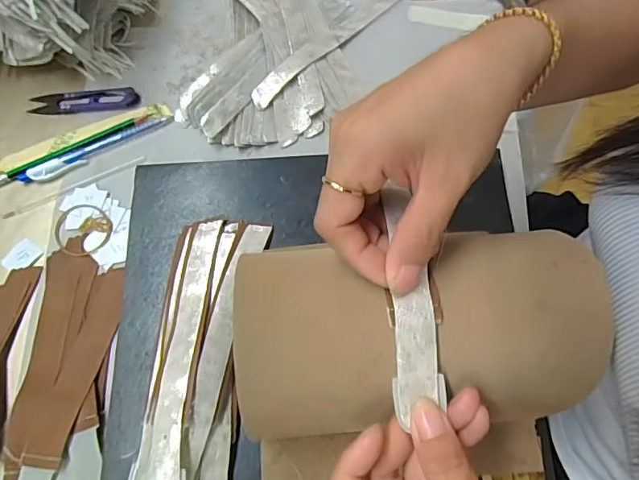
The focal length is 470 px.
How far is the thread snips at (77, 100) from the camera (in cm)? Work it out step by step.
Edge pixels: (28, 110), (140, 100)
Actual size: about 10.4 cm
Size in pixels = sqrt((140 - 28)^2 + (110 - 100)^2) = 112 px
Depth = focal length * actual size / size in pixels = 470 * 10.4 / 112 = 43.6 cm
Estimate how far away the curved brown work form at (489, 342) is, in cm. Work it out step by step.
Edge pixels: (232, 347), (612, 318)
Actual size: about 19.5 cm
Size in pixels = sqrt((612 - 232)^2 + (347 - 318)^2) = 381 px
Depth = focal length * actual size / size in pixels = 470 * 19.5 / 381 = 24.1 cm
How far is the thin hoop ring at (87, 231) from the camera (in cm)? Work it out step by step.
Edge pixels: (54, 229), (112, 229)
Actual size: about 4.9 cm
Size in pixels = 112 - 54 = 58 px
Depth = focal length * actual size / size in pixels = 470 * 4.9 / 58 = 39.7 cm
